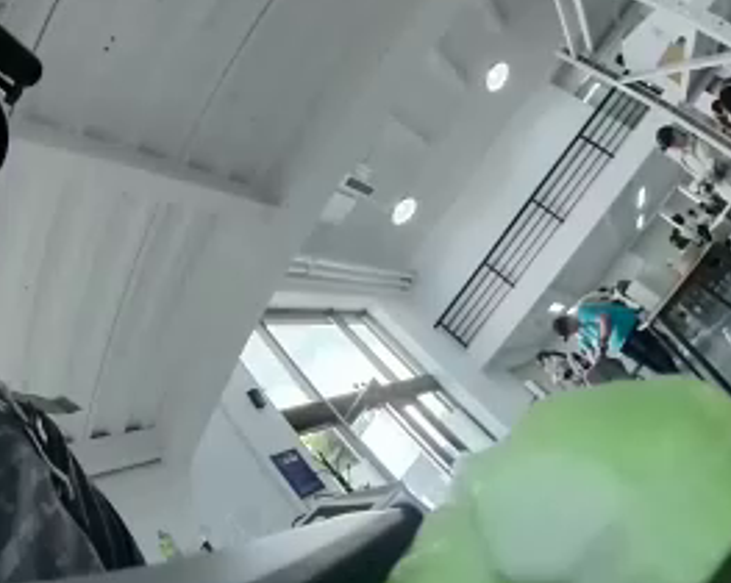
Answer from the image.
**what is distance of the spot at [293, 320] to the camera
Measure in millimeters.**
~6320 millimeters

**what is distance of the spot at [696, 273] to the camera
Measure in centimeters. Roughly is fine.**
~196 centimeters

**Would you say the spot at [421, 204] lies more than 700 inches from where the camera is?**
No

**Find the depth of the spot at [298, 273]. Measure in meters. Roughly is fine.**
~6.42 meters

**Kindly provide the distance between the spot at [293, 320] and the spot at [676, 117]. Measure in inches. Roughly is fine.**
~223 inches

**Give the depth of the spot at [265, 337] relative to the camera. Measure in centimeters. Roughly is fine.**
~545 centimeters

